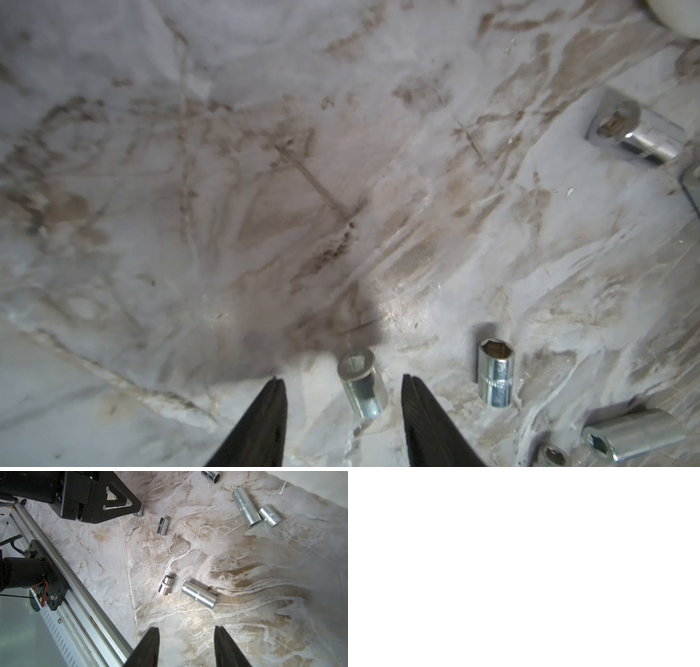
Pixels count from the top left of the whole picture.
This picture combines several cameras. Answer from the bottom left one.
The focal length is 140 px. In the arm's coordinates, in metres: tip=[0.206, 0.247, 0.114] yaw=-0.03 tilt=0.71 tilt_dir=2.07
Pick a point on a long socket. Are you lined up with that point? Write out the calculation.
Long socket: pixel (198, 594)
Spot straight below the gripper: (218, 605)
Offset right in the image: about -0.022 m
Offset up in the image: about 0.014 m
Image right, in the arm's axes = (cos(yaw), sin(yaw)) = (cos(-0.03), sin(-0.03)) = (1.000, -0.030)
Image up, in the arm's axes = (-sin(yaw), cos(yaw)) = (0.030, 1.000)
Move = offset right * image right + offset up * image up = -0.022 * (1.000, -0.030) + 0.014 * (0.030, 1.000) = (-0.022, 0.015) m
Target = tip + move = (0.206, 0.247) + (-0.022, 0.015) = (0.184, 0.262) m
Length of the move = sqrt((-0.022)^2 + 0.015^2) = 0.027 m
Lined up (within 0.02 m)? 0.027 >= 0.02, so no
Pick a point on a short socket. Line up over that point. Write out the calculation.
Short socket: pixel (166, 585)
Spot straight below the gripper: (218, 605)
Offset right in the image: about -0.073 m
Offset up in the image: about 0.024 m
Image right, in the arm's axes = (cos(yaw), sin(yaw)) = (cos(-0.03), sin(-0.03)) = (1.000, -0.030)
Image up, in the arm's axes = (-sin(yaw), cos(yaw)) = (0.030, 1.000)
Move = offset right * image right + offset up * image up = -0.073 * (1.000, -0.030) + 0.024 * (0.030, 1.000) = (-0.072, 0.026) m
Target = tip + move = (0.206, 0.247) + (-0.072, 0.026) = (0.134, 0.273) m
Length of the move = sqrt((-0.072)^2 + 0.026^2) = 0.077 m
Lined up before moving (within 0.02 m)? 0.077 >= 0.02, so no
